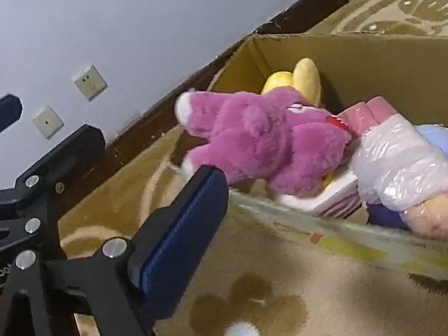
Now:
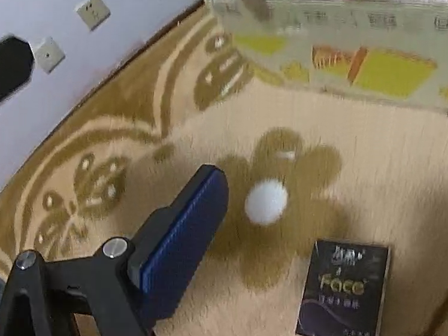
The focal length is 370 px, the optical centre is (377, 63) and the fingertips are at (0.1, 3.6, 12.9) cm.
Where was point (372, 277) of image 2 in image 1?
out of view
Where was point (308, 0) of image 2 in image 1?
[258, 201]
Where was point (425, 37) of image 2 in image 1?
[371, 241]
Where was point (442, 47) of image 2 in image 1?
[389, 247]
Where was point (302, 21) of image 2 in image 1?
[258, 209]
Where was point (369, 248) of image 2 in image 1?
out of view
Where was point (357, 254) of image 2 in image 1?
out of view
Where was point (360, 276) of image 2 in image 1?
out of view
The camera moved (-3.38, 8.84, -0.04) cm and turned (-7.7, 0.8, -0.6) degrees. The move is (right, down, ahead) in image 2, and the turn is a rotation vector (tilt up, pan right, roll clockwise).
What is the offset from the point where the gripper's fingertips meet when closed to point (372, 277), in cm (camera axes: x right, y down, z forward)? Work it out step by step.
In image 1: out of view, so can't triangulate
Depth: about 18.3 cm
Right of the camera: about -0.3 cm
Down from the camera: about 12.0 cm
From the fingertips = (right, down, depth) - fingertips = (-0.3, 12.0, 18.3) - (0.1, 3.6, 12.9) = (-0.4, 8.4, 5.4) cm
Between the fingers? no
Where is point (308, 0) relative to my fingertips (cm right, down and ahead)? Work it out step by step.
In image 1: (258, 201)
Lens distortion: too large to triangulate
Depth: about 20.6 cm
Right of the camera: about -4.0 cm
Down from the camera: about -3.6 cm
From the fingertips = (right, down, depth) - fingertips = (-4.0, -3.6, 20.6) - (0.1, 3.6, 12.9) = (-4.1, -7.2, 7.7) cm
Between the fingers? no
